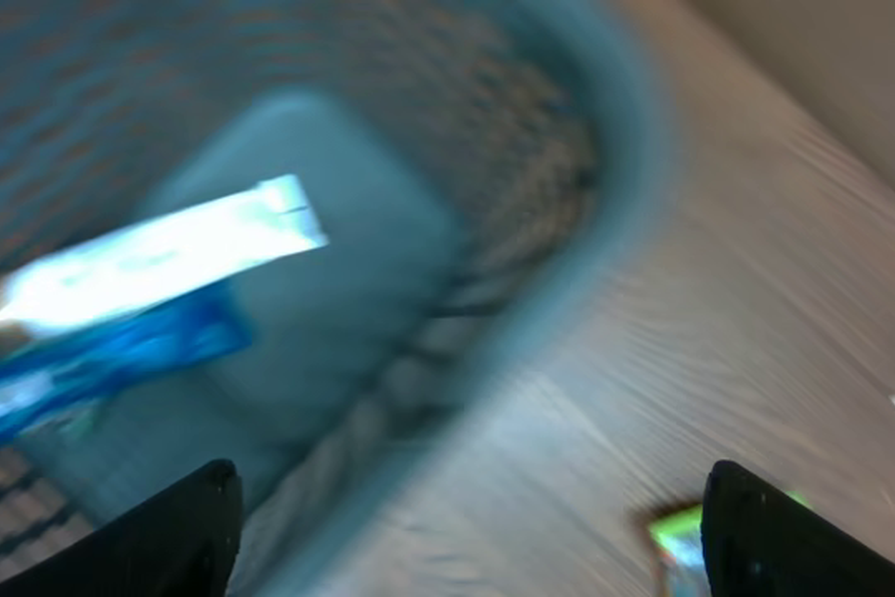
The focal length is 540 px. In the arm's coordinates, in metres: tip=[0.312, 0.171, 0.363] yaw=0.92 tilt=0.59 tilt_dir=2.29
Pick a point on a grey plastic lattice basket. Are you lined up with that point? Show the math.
Grey plastic lattice basket: pixel (454, 115)
Going straight down, the gripper lands at: (424, 425)
Error right in the picture ≈ 0.020 m
Error up in the picture ≈ 0.170 m
Picture right, in the arm's axes = (cos(yaw), sin(yaw)) = (cos(0.92), sin(0.92)) = (0.606, 0.796)
Picture up, in the arm's axes = (-sin(yaw), cos(yaw)) = (-0.796, 0.606)
Move = error right × picture right + error up × picture up = 0.020 × (0.606, 0.796) + 0.170 × (-0.796, 0.606) = (-0.123, 0.119) m
Target = tip + move = (0.312, 0.171) + (-0.123, 0.119) = (0.189, 0.290) m
Distance to move = √((-0.123)² + 0.119²) = 0.171 m
Lined up (within 0.02 m)? 0.171 ≥ 0.02, so no
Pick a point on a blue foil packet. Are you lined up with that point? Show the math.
Blue foil packet: pixel (9, 395)
Going straight down, the gripper lands at: (424, 425)
Error right in the picture ≈ -0.266 m
Error up in the picture ≈ -0.002 m
Picture right, in the arm's axes = (cos(yaw), sin(yaw)) = (cos(0.92), sin(0.92)) = (0.606, 0.796)
Picture up, in the arm's axes = (-sin(yaw), cos(yaw)) = (-0.796, 0.606)
Move = error right × picture right + error up × picture up = -0.266 × (0.606, 0.796) + (-0.002) × (-0.796, 0.606) = (-0.160, -0.213) m
Target = tip + move = (0.312, 0.171) + (-0.160, -0.213) = (0.152, -0.042) m
Distance to move = √((-0.160)² + (-0.213)²) = 0.266 m
Lined up (within 0.02 m)? 0.266 ≥ 0.02, so no
